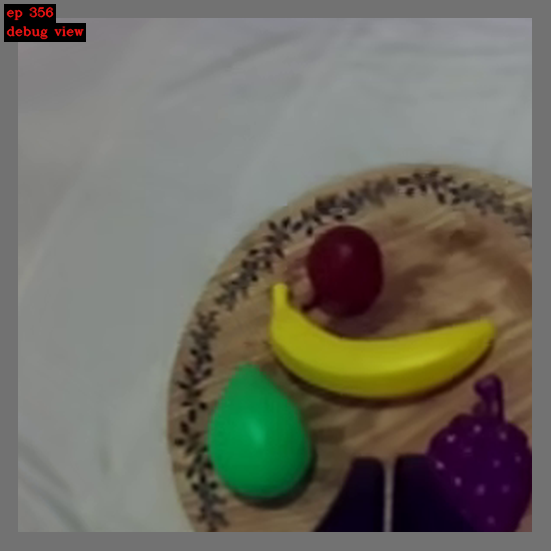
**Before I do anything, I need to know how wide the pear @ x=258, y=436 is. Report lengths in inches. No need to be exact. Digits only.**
3

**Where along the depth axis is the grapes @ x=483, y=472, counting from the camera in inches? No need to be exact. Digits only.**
14

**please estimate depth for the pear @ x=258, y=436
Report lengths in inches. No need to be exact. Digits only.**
15

